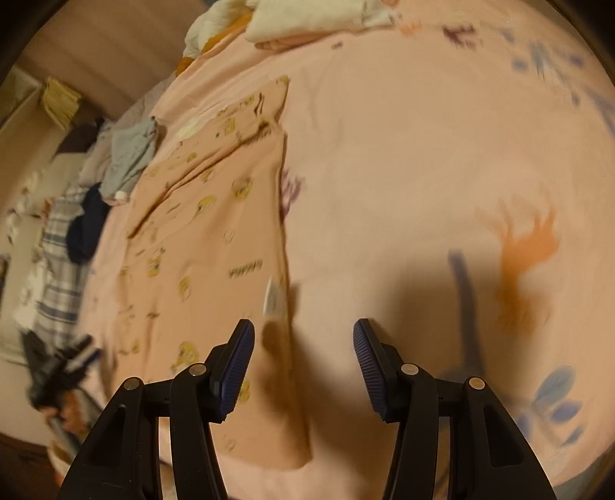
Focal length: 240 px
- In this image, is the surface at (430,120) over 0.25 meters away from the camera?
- no
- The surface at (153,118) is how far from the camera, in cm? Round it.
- The distance from the camera to the surface at (153,118) is 47 centimeters.
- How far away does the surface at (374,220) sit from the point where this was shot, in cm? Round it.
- The camera sees the surface at (374,220) at a depth of 12 centimeters.
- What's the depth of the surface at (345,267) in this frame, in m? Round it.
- From where the picture was taken, the surface at (345,267) is about 0.12 meters away.
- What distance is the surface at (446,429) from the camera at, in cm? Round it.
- Along the camera's viewing axis, the surface at (446,429) is 7 centimeters out.
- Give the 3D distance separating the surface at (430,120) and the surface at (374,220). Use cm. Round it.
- A string stretched from the surface at (430,120) to the surface at (374,220) would measure 9 centimeters.
